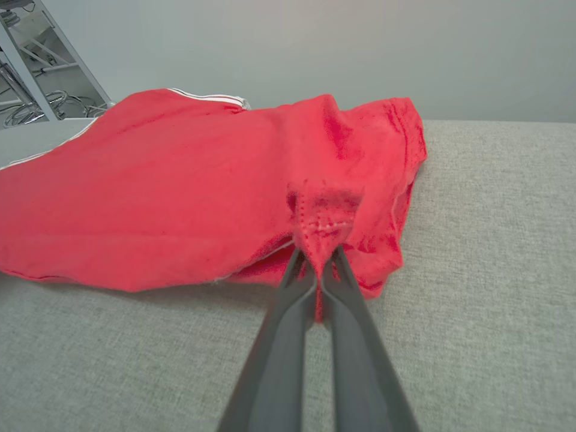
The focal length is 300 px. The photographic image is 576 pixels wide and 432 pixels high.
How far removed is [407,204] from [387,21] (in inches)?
12.01

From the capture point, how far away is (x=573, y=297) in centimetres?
13.5

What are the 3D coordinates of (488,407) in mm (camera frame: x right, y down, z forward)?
(85, 81, 117)

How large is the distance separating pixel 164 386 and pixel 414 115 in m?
0.272

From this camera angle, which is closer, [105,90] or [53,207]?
[53,207]

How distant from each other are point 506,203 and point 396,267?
91 mm

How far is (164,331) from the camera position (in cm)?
17.1

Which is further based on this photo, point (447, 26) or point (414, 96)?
point (414, 96)

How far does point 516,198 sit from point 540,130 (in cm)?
10.6

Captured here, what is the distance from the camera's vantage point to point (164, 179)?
0.256 meters

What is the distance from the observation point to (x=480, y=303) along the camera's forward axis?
0.143 m

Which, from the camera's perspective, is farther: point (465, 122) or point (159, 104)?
point (159, 104)

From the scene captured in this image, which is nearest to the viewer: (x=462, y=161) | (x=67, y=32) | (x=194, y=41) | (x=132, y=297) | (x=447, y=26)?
(x=132, y=297)

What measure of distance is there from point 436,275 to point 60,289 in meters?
0.245

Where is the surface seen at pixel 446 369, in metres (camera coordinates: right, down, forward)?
(0.072, 0.070, 0.129)

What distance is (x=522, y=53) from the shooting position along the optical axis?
1.082 ft

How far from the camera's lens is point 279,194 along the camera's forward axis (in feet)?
0.677

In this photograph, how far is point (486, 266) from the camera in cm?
15.5

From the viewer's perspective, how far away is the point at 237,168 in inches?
9.78

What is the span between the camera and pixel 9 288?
222mm

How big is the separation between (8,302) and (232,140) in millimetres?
211

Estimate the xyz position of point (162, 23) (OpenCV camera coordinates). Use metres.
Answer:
(-0.216, -0.333, 0.514)

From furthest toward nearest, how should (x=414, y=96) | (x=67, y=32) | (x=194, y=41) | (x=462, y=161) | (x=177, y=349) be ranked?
(x=67, y=32)
(x=194, y=41)
(x=414, y=96)
(x=462, y=161)
(x=177, y=349)
